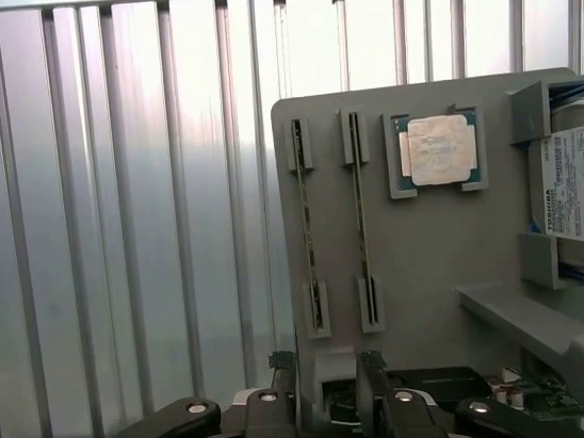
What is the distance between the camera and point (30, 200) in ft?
1.004

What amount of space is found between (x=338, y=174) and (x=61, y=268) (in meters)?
0.211

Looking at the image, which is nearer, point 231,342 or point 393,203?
point 393,203

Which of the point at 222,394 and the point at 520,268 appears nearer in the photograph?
the point at 520,268

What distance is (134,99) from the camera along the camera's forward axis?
0.985 feet

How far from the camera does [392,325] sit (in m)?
0.289

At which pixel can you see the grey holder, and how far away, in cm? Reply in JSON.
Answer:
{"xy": [434, 265], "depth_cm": 28.6}

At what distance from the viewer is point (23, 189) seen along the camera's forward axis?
306 mm

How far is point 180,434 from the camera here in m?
0.088

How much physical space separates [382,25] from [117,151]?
204 millimetres

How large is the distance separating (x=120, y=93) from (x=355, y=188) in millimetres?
177

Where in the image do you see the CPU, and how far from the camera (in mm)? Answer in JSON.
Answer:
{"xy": [438, 150], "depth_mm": 269}

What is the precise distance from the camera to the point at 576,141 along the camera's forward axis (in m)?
0.222

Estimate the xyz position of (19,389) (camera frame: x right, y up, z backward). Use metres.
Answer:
(-0.205, -0.128, -0.313)

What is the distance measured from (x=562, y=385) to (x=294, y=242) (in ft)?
0.618

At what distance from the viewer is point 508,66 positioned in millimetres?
286

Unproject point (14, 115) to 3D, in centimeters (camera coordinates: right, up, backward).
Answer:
(-19.7, 7.3, -30.4)

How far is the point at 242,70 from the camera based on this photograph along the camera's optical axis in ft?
0.972
